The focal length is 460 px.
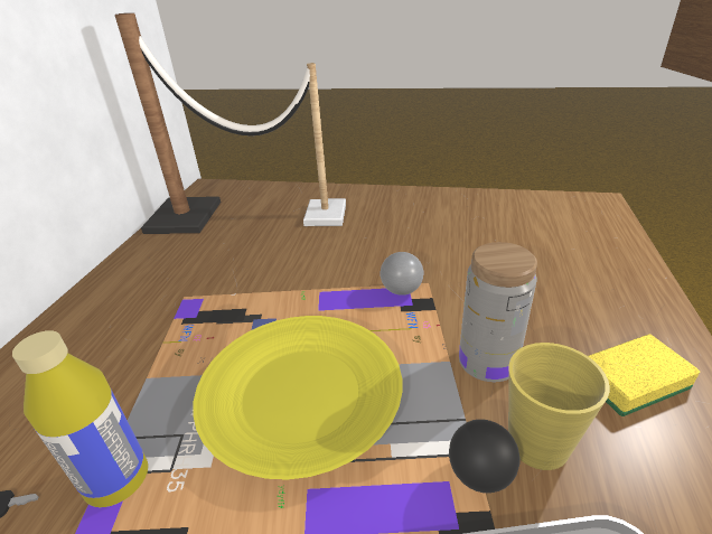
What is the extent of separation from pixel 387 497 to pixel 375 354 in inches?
6.03

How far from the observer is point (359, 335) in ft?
1.730

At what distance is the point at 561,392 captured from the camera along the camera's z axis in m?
0.415

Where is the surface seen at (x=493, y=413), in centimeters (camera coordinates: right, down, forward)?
(13.5, 14.4, 45.2)

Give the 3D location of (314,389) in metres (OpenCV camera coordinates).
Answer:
(-0.044, 0.127, 0.481)

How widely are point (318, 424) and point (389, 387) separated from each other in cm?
7.8

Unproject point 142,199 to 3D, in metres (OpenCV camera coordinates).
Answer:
(-0.377, -0.119, 0.813)

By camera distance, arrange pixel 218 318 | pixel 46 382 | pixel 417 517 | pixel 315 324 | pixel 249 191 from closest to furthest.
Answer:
pixel 46 382 → pixel 417 517 → pixel 315 324 → pixel 218 318 → pixel 249 191

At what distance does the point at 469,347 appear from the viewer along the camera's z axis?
1.543ft

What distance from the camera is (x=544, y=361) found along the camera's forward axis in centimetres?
40.8

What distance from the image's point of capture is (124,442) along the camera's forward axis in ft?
1.247

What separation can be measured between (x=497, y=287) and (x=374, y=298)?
0.220 metres

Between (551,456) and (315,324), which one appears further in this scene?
(315,324)

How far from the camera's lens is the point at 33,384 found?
323 millimetres

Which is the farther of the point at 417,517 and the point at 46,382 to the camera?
the point at 417,517

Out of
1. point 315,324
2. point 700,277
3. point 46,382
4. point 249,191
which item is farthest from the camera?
point 700,277

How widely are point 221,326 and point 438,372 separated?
273 millimetres

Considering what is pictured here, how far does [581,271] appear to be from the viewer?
640 millimetres

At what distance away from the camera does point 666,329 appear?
0.537m

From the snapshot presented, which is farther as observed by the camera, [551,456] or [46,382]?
[551,456]

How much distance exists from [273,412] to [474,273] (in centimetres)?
23.9

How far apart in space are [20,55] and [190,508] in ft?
1.866

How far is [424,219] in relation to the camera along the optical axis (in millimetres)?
785
